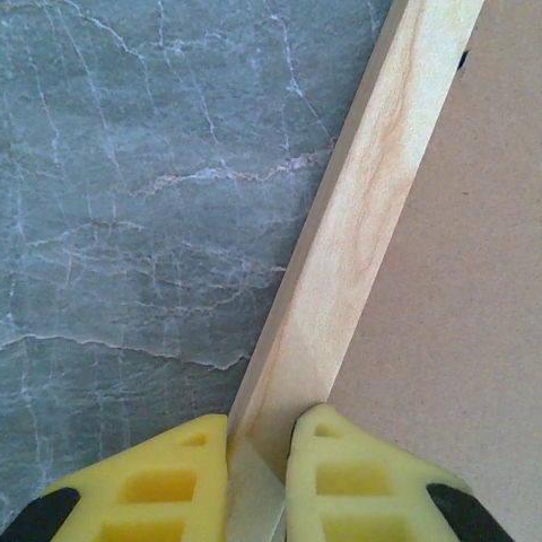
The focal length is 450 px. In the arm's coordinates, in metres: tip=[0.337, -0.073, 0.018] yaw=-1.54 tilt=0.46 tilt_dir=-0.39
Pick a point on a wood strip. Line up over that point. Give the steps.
Wood strip: pixel (396, 106)
Going straight down, the gripper lands at: (263, 436)
Error right in the image ≈ 0.029 m
Error up in the image ≈ 0.068 m
Image right, in the arm's axes = (cos(yaw), sin(yaw)) = (cos(-1.54), sin(-1.54)) = (0.031, -1.000)
Image up, in the arm's axes = (-sin(yaw), cos(yaw)) = (1.000, 0.031)
Move = error right · image right + error up · image up = 0.029 · (0.031, -1.000) + 0.068 · (1.000, 0.031) = (0.069, -0.027) m
Goal = tip + move = (0.337, -0.073) + (0.069, -0.027) = (0.406, -0.100) m
Distance to move = √(0.069² + (-0.027)²) = 0.074 m
Lined up before moving (within 0.02 m)? 0.074 ≥ 0.02, so no
